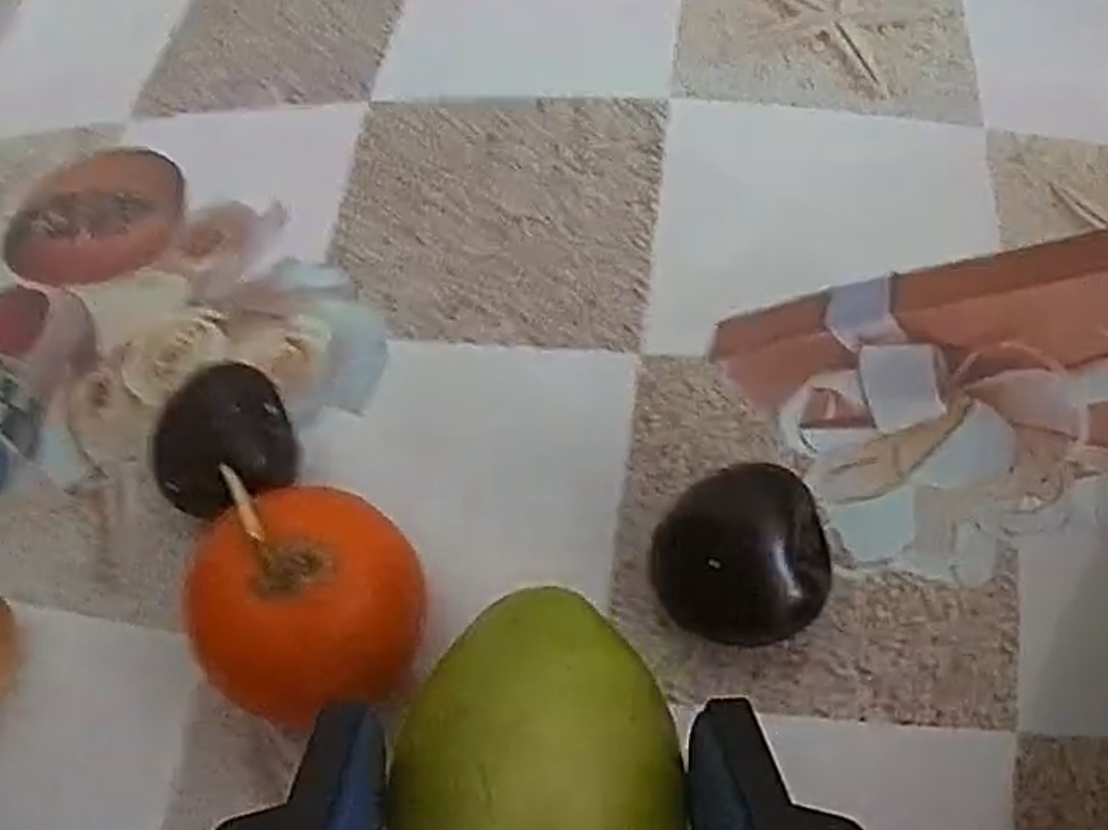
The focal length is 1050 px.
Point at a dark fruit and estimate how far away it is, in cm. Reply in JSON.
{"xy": [744, 563], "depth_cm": 14.2}
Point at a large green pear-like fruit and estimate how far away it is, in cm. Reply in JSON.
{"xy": [534, 769], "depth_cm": 11.3}
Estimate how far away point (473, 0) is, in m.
0.234
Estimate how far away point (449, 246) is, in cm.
20.2
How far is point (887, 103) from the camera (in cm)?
20.0
